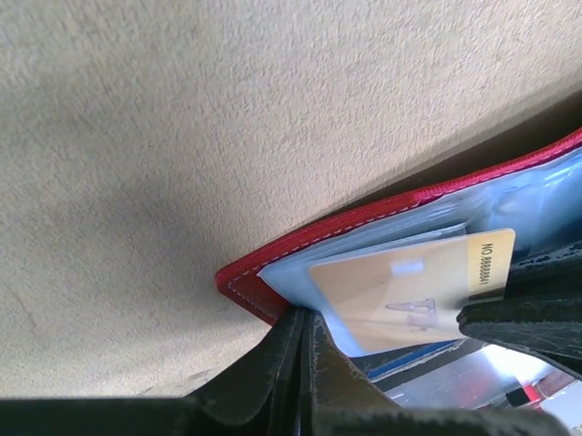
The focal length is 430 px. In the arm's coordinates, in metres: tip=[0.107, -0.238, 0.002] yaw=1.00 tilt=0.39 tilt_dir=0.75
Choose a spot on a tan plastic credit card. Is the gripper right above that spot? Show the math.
Tan plastic credit card: pixel (387, 296)
Going straight down, the gripper lands at: (299, 305)
Gap right in the image ≈ 0.026 m
Gap up in the image ≈ 0.011 m
Image right, in the arm's axes = (cos(yaw), sin(yaw)) = (cos(1.00), sin(1.00)) = (0.540, 0.841)
Image up, in the arm's axes = (-sin(yaw), cos(yaw)) = (-0.841, 0.540)
Move = gap right × image right + gap up × image up = 0.026 × (0.540, 0.841) + 0.011 × (-0.841, 0.540) = (0.005, 0.028) m
Target = tip + move = (0.107, -0.238) + (0.005, 0.028) = (0.112, -0.210) m
Distance to move = √(0.005² + 0.028²) = 0.028 m
Lined up (within 0.02 m)? 0.028 ≥ 0.02, so no
